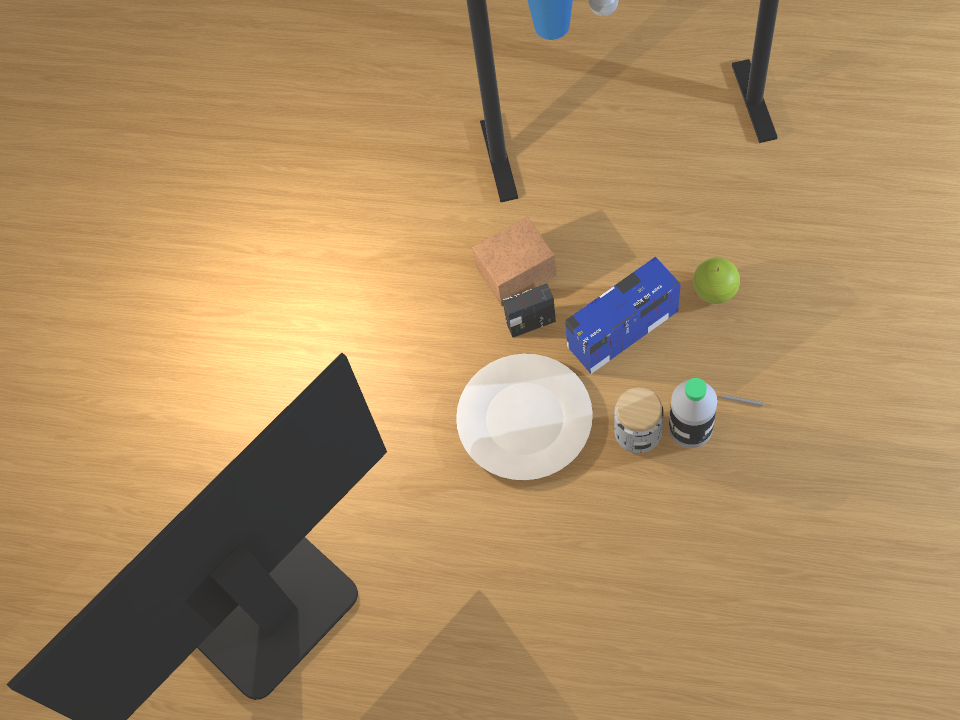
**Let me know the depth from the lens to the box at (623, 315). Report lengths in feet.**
6.8

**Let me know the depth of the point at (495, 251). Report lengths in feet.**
7.1

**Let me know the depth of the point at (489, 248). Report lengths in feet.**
7.1

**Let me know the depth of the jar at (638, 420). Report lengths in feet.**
6.5

